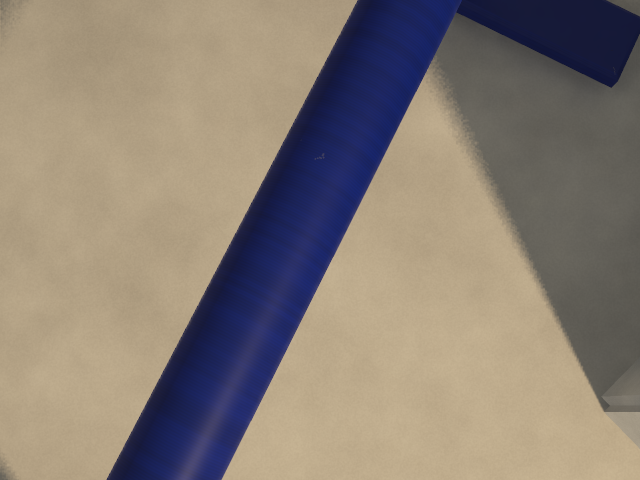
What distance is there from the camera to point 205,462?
197 millimetres

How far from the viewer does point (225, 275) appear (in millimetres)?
205

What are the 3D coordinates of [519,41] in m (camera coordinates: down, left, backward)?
(-0.082, -0.083, -0.406)

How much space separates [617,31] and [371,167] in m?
0.228

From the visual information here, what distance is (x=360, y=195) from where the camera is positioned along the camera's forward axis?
0.214 metres

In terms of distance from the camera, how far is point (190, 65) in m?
0.400

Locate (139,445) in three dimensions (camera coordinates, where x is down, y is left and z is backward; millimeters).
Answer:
(41, 36, -197)

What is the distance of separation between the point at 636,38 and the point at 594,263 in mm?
94

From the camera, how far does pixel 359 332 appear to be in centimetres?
38.5

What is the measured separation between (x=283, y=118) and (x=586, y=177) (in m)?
0.126

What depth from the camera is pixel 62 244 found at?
38.5 cm

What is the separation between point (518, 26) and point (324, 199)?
22.2 cm

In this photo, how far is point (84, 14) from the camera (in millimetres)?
402

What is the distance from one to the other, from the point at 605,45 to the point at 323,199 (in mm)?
235

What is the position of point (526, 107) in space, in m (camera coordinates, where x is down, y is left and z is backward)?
(-0.055, -0.085, -0.404)

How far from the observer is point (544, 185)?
1.309 feet

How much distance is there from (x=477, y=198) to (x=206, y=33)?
130 mm

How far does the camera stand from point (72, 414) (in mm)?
374
